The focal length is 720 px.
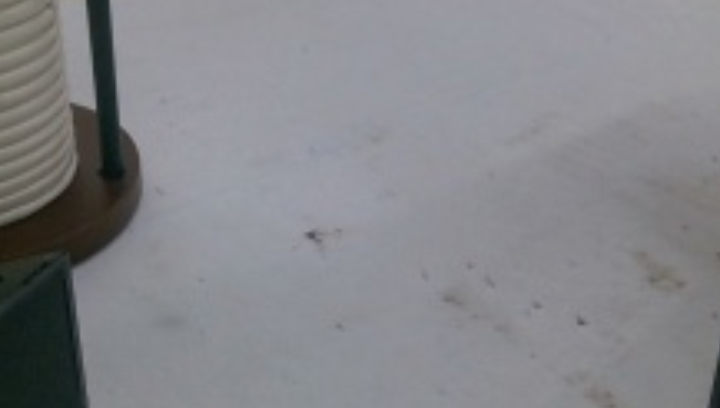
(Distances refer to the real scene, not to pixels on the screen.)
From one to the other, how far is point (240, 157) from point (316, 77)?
3.39 inches

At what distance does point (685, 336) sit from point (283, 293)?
12.3 centimetres

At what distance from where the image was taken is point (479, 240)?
250 mm

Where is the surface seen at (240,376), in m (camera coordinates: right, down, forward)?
(-0.031, 0.045, 0.183)

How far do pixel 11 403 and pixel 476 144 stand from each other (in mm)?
252

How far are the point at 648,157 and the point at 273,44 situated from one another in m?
0.19

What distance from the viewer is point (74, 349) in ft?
0.32

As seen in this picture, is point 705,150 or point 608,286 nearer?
point 608,286

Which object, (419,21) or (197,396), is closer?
(197,396)

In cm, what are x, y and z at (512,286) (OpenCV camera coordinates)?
(4.8, 2.7, 23.0)

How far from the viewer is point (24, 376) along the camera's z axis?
0.08 meters

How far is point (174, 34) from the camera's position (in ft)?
1.21

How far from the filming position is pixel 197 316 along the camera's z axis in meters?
0.20

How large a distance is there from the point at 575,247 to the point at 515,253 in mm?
24

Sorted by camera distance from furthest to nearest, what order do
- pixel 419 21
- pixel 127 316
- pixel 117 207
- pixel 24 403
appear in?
pixel 419 21
pixel 117 207
pixel 127 316
pixel 24 403

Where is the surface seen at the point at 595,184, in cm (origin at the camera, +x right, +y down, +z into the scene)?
(9.4, -0.7, 29.4)

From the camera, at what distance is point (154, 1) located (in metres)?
0.41

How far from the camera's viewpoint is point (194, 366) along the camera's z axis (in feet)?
0.60

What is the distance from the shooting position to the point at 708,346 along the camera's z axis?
0.22m

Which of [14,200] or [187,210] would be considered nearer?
[14,200]

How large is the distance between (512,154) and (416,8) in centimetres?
17.7

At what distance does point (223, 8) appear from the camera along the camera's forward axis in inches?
16.19

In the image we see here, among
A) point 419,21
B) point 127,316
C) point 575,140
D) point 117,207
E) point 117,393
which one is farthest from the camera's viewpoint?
point 419,21
